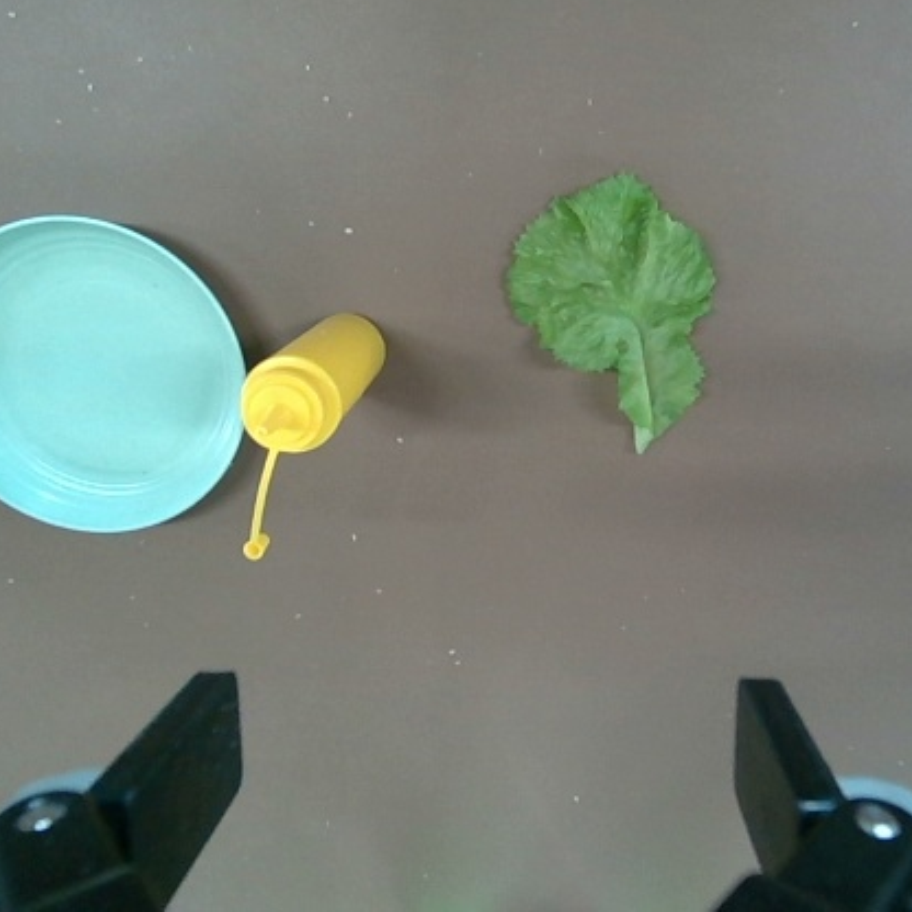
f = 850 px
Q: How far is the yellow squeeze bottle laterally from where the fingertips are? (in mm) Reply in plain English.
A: Best guess: 104 mm left.
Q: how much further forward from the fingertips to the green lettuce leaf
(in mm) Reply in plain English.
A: 366 mm from the fingertips.
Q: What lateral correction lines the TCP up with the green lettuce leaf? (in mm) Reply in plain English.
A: 51 mm right to line up with the green lettuce leaf.
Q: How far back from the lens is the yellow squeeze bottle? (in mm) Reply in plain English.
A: I'd say 385 mm.
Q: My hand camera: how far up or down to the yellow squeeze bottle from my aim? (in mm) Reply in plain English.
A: 30 mm up in the wrist view.
